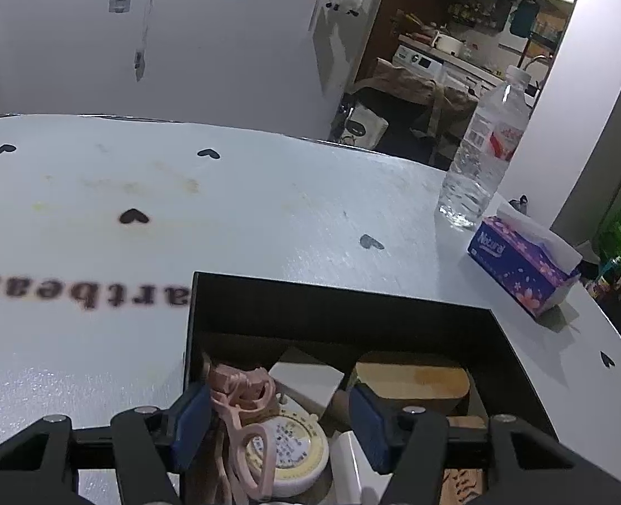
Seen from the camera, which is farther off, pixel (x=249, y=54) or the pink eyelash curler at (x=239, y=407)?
Pixel (x=249, y=54)
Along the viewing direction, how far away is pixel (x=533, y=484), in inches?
Around 2.4 in
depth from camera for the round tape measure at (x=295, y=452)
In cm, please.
Around 19.2 cm
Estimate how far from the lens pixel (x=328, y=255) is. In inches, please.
Around 14.9 in
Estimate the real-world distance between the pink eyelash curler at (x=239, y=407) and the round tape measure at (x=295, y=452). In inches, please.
Around 1.4 in
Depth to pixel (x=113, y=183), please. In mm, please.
Around 379 mm
